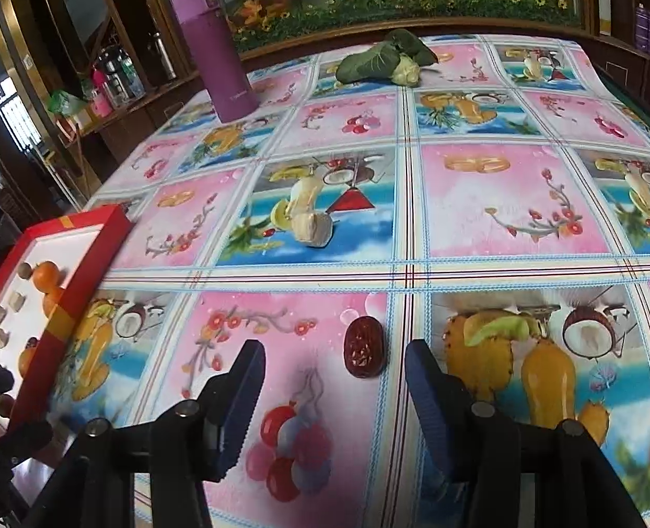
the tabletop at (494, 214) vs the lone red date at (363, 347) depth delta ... 5.0 cm
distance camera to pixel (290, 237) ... 22.0 cm
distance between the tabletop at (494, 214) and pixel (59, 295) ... 35.2 cm
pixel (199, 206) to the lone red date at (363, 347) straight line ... 22.0 cm
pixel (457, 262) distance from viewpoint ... 17.1 cm
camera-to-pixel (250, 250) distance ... 22.2 cm
